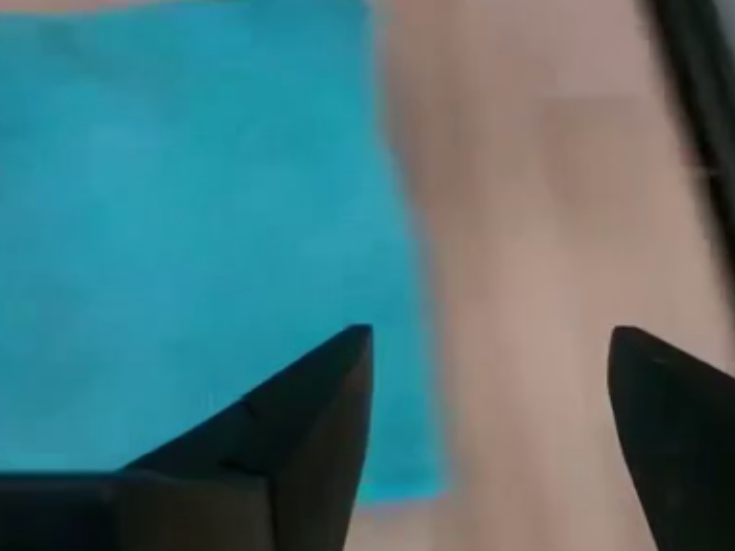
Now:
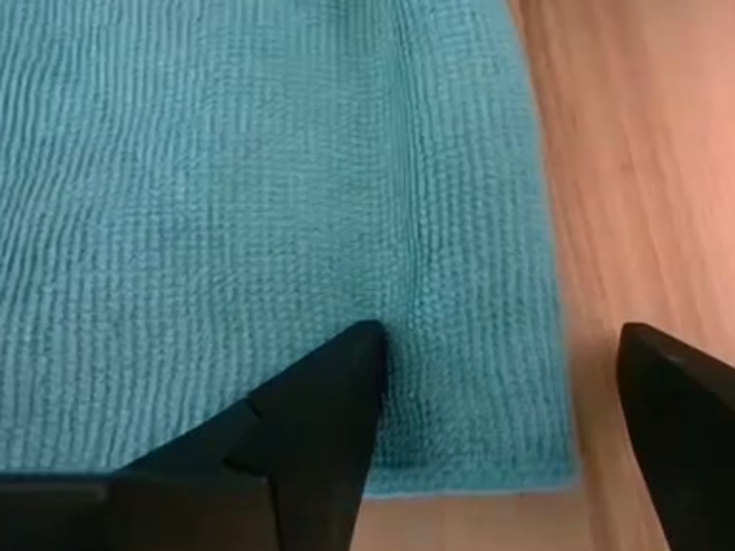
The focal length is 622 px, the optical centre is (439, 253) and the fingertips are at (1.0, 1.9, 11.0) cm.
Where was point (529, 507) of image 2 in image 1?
[404, 520]
